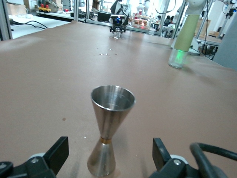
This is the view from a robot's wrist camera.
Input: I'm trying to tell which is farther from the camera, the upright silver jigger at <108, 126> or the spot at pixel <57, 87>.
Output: The spot at pixel <57, 87>
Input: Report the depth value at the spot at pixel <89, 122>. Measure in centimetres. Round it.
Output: 28 centimetres
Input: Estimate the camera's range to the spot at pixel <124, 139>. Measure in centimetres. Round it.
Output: 26 centimetres
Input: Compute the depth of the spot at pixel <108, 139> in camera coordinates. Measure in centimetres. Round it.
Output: 18 centimetres
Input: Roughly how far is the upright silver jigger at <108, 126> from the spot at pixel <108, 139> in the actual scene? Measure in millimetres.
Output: 35 millimetres
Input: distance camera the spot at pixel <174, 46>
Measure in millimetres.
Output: 680 millimetres
